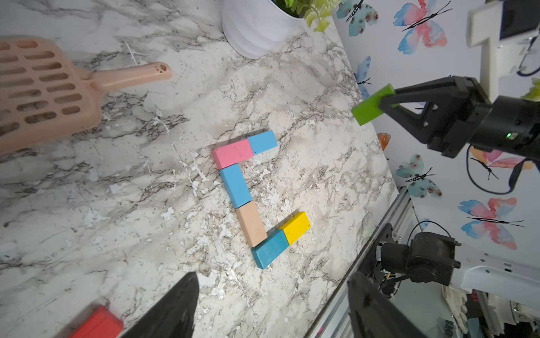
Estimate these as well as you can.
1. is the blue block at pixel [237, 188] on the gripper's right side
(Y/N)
N.
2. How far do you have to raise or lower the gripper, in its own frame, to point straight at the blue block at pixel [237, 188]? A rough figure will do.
Down by 6 cm.
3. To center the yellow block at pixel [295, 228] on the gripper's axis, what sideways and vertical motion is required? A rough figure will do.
Right by 4 cm, down by 15 cm.
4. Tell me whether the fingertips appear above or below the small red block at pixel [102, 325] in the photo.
Above.
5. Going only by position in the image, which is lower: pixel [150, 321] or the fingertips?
Pixel [150, 321].
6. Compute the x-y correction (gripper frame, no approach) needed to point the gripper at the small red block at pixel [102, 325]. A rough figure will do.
Left by 16 cm, down by 11 cm.
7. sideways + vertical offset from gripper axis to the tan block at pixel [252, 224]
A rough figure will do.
Left by 3 cm, down by 11 cm.
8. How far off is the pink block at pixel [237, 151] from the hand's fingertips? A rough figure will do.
22 cm.
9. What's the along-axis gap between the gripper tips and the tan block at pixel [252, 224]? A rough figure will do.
16 cm.
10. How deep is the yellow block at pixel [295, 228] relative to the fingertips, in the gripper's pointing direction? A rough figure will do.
19 cm.
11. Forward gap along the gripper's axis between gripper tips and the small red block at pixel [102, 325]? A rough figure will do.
4 cm.
